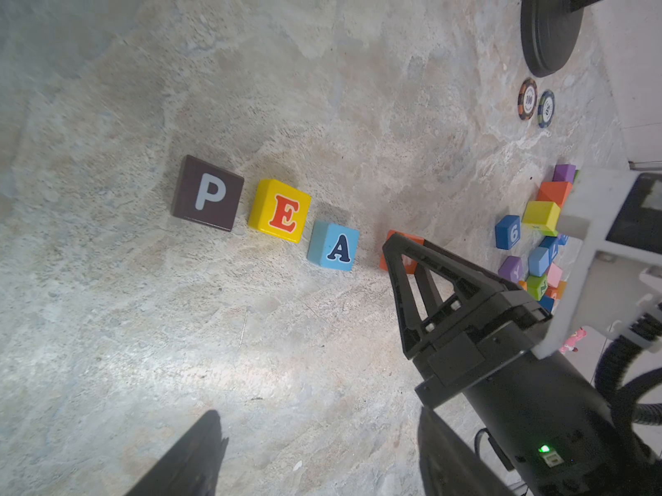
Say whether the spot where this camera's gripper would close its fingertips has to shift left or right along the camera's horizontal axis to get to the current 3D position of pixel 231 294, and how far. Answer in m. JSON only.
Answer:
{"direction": "left", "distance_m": 0.059}

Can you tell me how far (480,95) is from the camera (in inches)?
11.08

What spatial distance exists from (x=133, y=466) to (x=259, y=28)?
0.794ft

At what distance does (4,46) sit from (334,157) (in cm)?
15.6

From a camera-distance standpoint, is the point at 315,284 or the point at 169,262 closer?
the point at 169,262

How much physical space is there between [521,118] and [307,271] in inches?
12.32

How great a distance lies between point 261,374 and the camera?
19.1cm

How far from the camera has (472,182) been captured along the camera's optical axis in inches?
11.86

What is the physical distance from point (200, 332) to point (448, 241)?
0.246m

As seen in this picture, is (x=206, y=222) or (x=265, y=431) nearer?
(x=206, y=222)

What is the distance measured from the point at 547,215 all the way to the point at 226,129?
0.393 meters

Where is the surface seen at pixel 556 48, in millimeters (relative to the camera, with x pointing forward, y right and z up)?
(321, 246, 203)

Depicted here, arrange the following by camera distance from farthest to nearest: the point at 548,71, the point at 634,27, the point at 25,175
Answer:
the point at 634,27 → the point at 548,71 → the point at 25,175

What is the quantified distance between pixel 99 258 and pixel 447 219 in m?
0.279

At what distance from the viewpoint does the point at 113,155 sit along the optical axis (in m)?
0.127

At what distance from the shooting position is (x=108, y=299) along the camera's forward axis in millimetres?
133

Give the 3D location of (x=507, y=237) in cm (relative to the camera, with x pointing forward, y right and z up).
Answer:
(34.0, 21.1, 1.1)

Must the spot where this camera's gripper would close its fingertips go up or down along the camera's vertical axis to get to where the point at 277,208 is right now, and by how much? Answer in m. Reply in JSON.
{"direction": "up", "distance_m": 0.075}

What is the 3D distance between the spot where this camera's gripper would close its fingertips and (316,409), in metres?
0.153

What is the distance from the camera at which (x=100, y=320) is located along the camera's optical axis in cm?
13.3

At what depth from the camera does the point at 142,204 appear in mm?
136

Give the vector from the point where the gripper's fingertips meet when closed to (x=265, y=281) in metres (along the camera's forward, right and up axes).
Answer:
(0.089, -0.041, 0.033)

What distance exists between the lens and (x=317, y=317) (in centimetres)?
21.2

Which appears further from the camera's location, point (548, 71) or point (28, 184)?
point (548, 71)

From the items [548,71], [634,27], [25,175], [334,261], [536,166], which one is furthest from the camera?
[634,27]

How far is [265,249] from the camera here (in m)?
0.178

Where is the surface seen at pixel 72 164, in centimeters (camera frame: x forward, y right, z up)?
(11.9, -11.3, 3.4)
